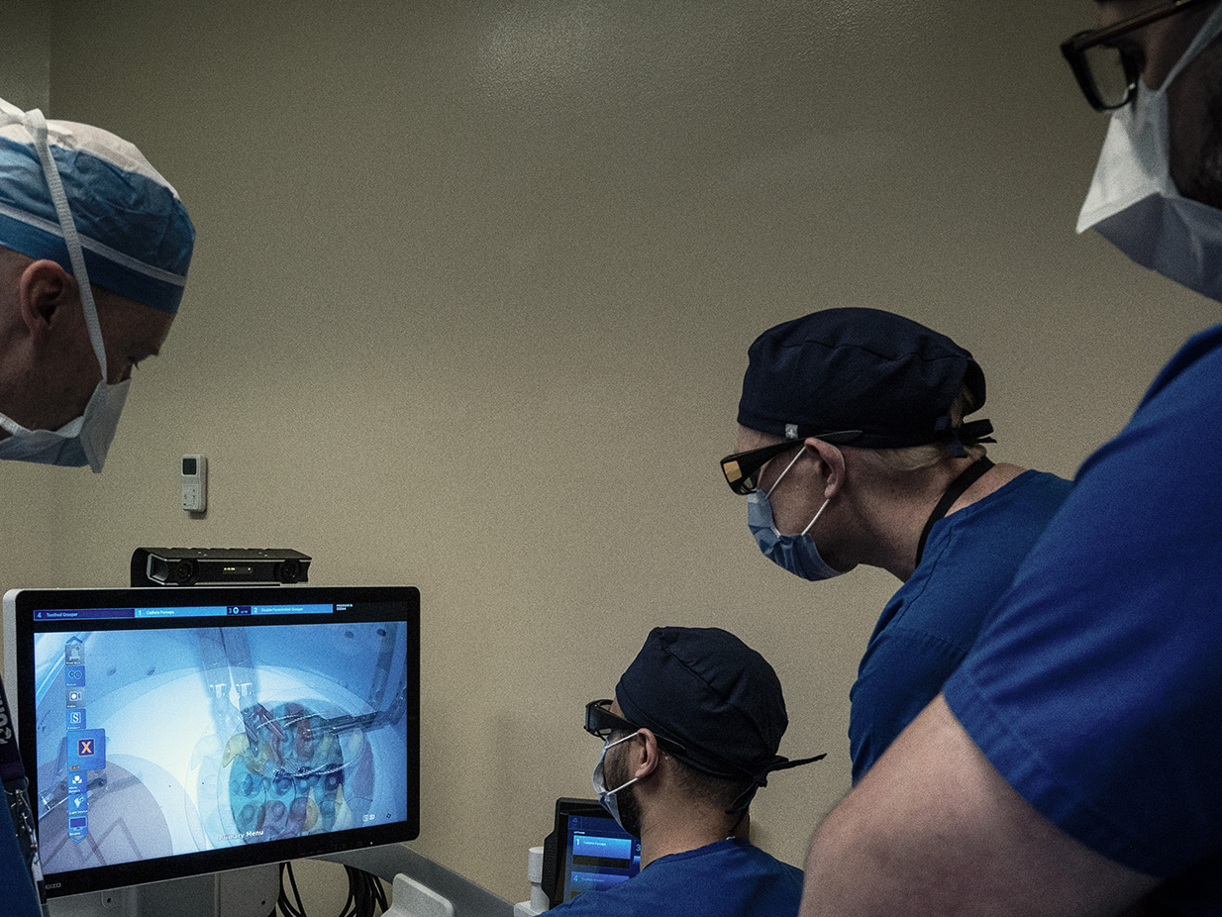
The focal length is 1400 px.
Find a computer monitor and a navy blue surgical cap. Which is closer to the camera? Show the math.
Computer monitor: at (213, 726), depth ≈ 177.1 cm
Navy blue surgical cap: at (860, 381), depth ≈ 141.7 cm
Comparison: 141.7 < 177.1
Closer to the camera: navy blue surgical cap
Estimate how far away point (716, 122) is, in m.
1.94
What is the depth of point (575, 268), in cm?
210.5
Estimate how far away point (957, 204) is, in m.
1.72
